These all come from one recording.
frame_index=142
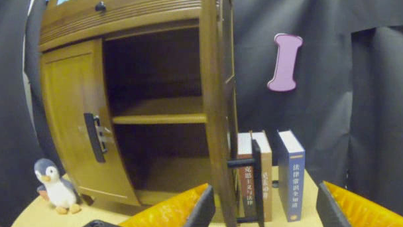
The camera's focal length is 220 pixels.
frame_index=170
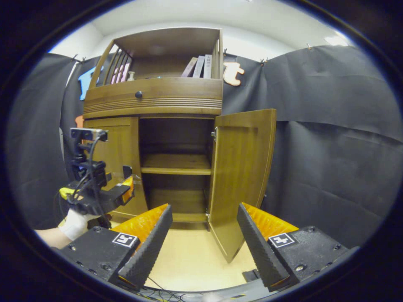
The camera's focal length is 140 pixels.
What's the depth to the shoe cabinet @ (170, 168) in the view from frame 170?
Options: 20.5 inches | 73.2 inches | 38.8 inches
20.5 inches
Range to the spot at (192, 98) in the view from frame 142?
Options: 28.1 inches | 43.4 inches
28.1 inches
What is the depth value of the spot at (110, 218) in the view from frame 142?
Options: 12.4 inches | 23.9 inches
23.9 inches
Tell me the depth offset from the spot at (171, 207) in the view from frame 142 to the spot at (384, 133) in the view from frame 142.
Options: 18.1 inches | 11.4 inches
18.1 inches
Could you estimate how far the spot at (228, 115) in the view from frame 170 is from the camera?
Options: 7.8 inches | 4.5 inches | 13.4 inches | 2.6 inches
13.4 inches
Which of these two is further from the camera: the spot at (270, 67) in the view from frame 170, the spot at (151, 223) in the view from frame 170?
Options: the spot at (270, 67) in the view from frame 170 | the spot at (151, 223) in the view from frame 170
the spot at (270, 67) in the view from frame 170
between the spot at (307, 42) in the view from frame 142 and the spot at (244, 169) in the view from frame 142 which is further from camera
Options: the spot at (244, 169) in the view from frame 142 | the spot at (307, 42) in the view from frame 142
the spot at (307, 42) in the view from frame 142
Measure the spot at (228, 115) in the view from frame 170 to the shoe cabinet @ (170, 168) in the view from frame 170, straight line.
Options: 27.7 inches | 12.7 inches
12.7 inches
